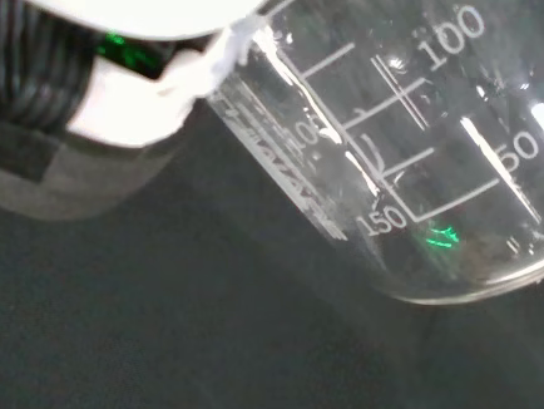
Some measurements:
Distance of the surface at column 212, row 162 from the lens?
~28.1 centimeters
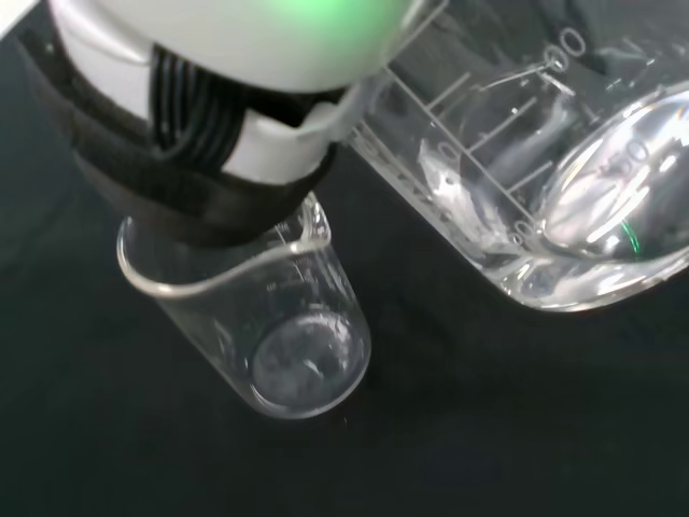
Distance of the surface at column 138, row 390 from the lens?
~31.2 centimeters
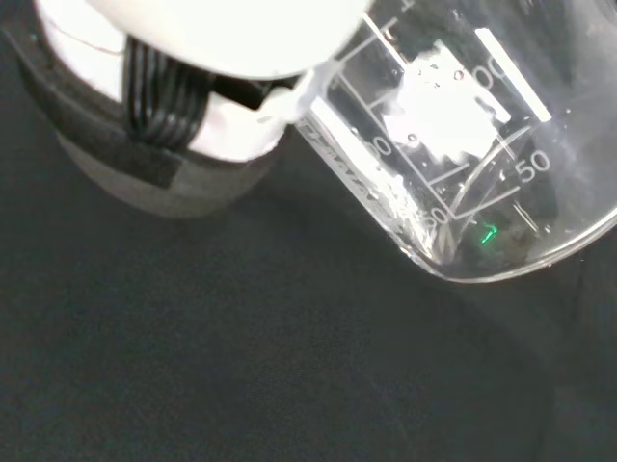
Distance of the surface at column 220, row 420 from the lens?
~22.9 centimeters
